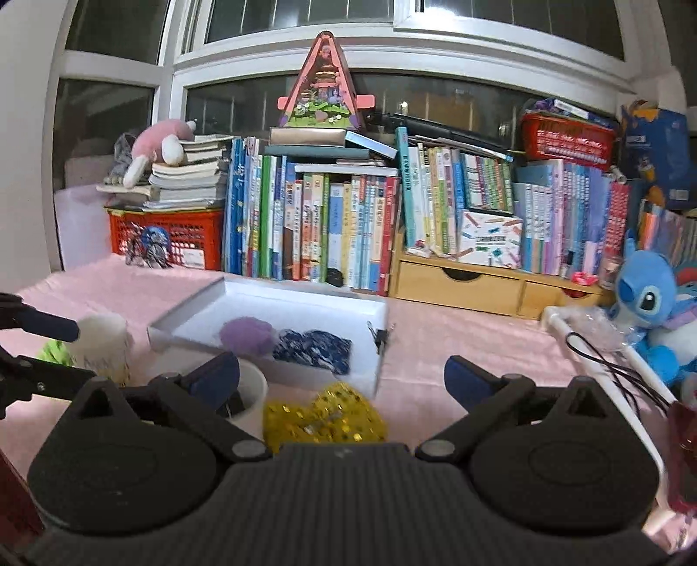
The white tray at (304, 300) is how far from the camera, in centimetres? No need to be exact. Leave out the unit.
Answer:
55
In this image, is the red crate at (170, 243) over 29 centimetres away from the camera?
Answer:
yes
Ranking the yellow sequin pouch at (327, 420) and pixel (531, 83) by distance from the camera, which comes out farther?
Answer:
pixel (531, 83)
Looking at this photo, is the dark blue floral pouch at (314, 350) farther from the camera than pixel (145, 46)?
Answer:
no
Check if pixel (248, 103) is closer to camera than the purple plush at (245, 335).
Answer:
no
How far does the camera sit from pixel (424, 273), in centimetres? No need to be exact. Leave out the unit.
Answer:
58
